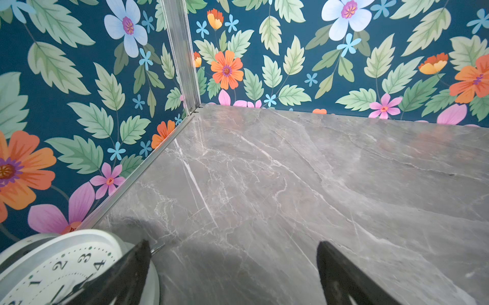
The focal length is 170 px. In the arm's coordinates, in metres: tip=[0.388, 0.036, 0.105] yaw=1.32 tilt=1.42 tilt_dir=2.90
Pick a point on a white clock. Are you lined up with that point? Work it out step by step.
White clock: at (60, 266)
Going straight down, the gripper lands: below the image
Error right in the image ≈ -0.135 m
Error up in the image ≈ 0.014 m
Image right, in the arm's axes = (cos(yaw), sin(yaw)) = (cos(1.32), sin(1.32)) = (0.248, 0.969)
Image up, in the arm's axes = (-sin(yaw), cos(yaw)) = (-0.969, 0.248)
Move = error right × image right + error up × image up = -0.135 × (0.248, 0.969) + 0.014 × (-0.969, 0.248) = (-0.047, -0.127) m
New position = tip + move = (0.388, 0.036) + (-0.047, -0.127) = (0.341, -0.091) m
Length of the move = √((-0.047)² + (-0.127)²) = 0.135 m
Lined up (within 0.02 m)? 0.135 ≥ 0.02, so no
